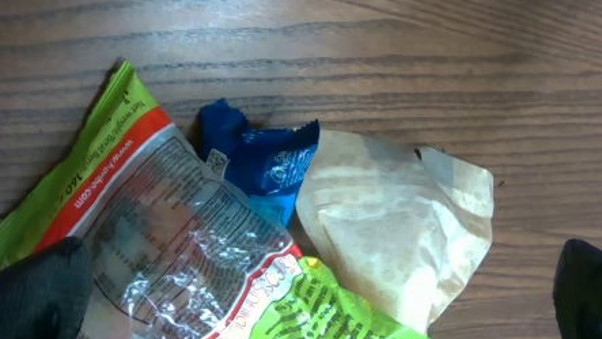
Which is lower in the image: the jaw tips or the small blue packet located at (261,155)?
the jaw tips
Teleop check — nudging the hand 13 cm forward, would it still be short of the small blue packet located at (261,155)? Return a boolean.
false
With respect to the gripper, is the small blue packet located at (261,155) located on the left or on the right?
left
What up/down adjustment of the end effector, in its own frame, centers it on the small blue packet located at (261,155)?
down 2.6 cm
